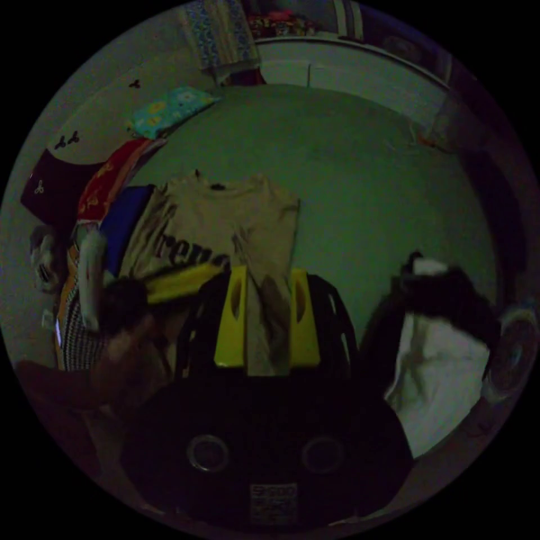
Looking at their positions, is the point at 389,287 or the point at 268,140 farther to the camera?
the point at 268,140

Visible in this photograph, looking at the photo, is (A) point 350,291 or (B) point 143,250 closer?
(A) point 350,291

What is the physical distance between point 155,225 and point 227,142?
425 mm

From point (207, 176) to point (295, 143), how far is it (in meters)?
0.317

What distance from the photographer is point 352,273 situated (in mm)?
302

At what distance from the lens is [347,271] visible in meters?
0.305

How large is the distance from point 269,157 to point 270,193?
6.45 inches

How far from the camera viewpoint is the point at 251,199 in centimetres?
38.6

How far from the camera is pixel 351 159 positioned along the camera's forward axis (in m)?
0.373

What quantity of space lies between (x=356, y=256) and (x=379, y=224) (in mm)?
111

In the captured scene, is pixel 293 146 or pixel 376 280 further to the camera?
pixel 293 146

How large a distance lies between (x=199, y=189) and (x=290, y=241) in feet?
1.144

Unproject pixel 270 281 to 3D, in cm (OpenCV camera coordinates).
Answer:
(-0.2, 1.2, 32.5)

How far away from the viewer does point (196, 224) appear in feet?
1.316

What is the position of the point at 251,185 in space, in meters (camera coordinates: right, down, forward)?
(-0.057, -0.250, 0.398)

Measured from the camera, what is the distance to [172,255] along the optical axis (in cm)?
38.8

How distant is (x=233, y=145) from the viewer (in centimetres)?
47.3

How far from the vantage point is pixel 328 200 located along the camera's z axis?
13.71 inches

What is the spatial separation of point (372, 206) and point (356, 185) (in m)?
0.076

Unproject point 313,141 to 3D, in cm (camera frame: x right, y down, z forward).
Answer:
(14.2, -45.5, 41.5)

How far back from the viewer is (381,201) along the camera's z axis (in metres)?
0.327
